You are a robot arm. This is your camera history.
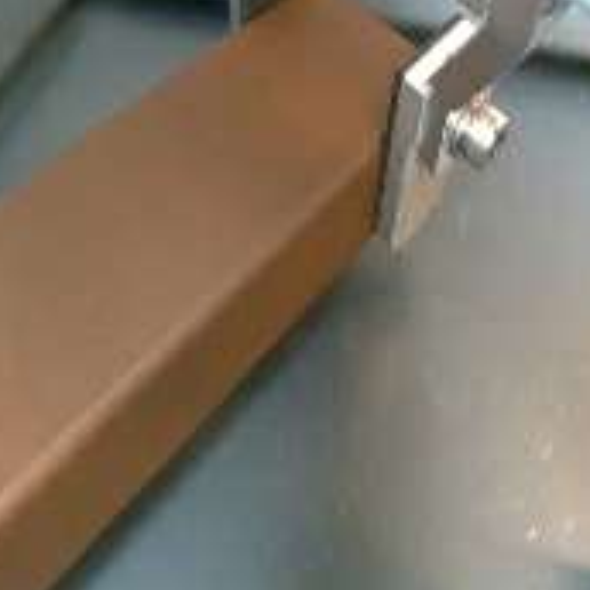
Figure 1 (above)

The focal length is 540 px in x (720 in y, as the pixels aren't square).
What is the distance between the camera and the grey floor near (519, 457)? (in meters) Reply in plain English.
The distance from the camera to the grey floor near (519, 457) comes out to 0.129 m.
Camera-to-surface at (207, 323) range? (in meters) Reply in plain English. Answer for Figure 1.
The distance from the camera to the surface at (207, 323) comes out to 0.109 m.
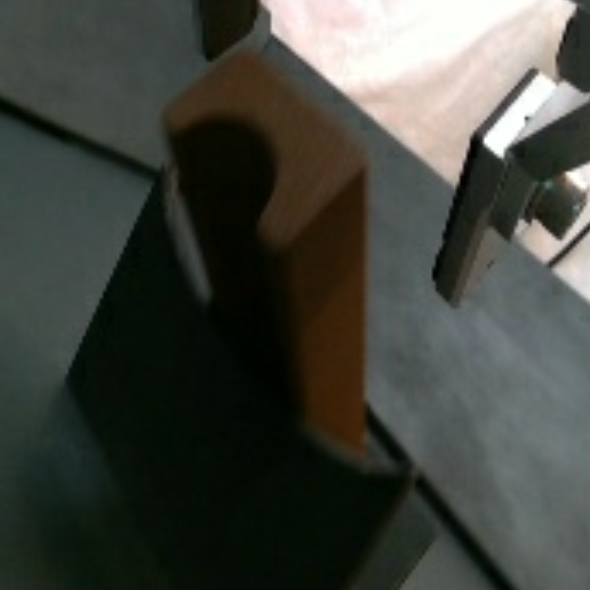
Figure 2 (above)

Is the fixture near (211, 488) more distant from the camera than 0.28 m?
No.
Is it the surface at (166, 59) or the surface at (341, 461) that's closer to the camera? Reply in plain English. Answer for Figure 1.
In the depth comparison of the surface at (166, 59) and the surface at (341, 461), the closer one is the surface at (341, 461).
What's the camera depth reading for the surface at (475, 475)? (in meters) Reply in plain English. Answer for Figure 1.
The surface at (475, 475) is at a depth of 0.127 m.
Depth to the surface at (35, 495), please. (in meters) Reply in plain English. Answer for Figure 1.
Looking through the camera, the surface at (35, 495) is about 0.094 m away.
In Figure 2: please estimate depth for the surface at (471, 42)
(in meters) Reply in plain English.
The picture puts the surface at (471, 42) at a depth of 0.584 m.
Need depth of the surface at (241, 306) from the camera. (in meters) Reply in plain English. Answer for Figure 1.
The distance between the lens and the surface at (241, 306) is 0.115 m.
